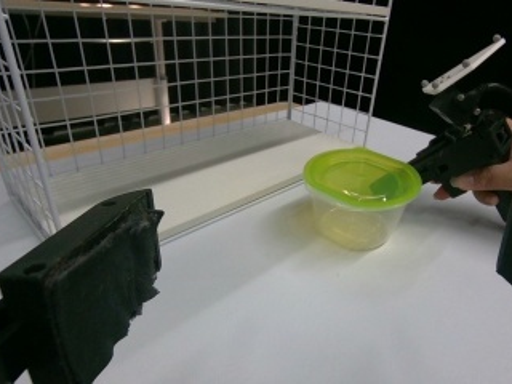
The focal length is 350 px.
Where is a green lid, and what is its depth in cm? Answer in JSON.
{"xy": [367, 180], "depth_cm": 35.4}
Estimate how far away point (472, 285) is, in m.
0.291
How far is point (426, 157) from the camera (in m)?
0.351
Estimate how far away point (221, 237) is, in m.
0.318
